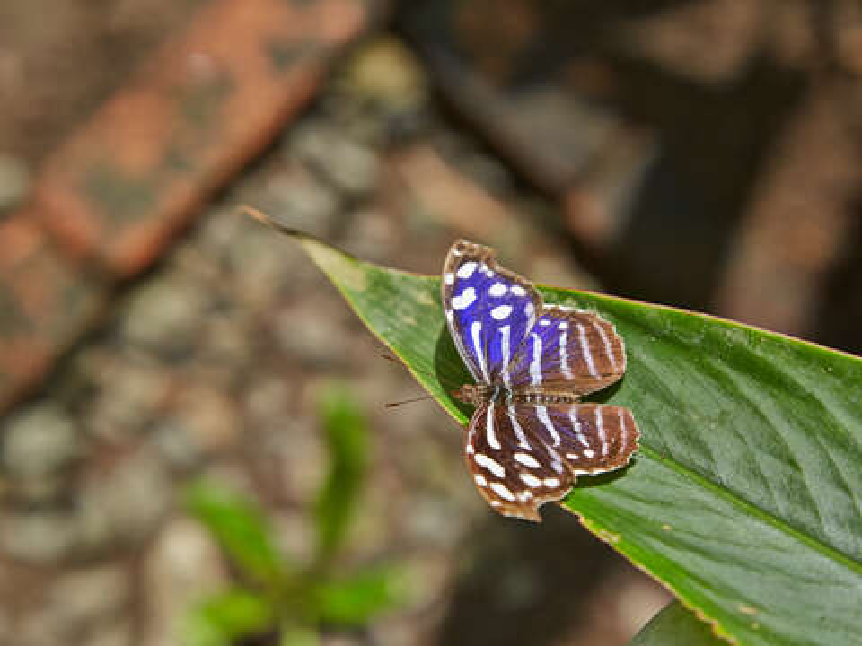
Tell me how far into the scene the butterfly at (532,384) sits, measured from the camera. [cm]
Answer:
Roughly 28.9 centimeters.
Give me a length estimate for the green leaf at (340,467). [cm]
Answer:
4.9 centimeters, roughly.
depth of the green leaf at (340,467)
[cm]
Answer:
Roughly 41.7 centimeters from the viewpoint.
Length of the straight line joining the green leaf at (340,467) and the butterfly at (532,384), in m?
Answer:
That's roughly 0.139 meters.
